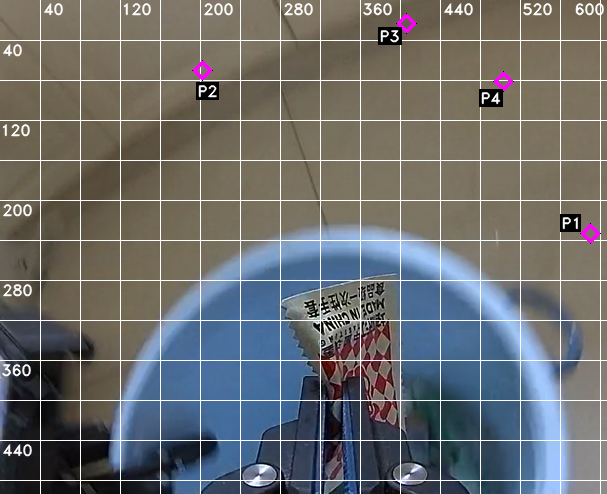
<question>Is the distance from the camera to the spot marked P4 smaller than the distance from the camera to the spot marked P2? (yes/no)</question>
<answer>Yes</answer>
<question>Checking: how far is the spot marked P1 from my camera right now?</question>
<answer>412 mm</answer>
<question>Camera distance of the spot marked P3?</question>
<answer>807 mm</answer>
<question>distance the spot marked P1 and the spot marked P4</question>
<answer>304 mm</answer>
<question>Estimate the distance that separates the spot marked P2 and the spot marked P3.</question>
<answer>431 mm</answer>
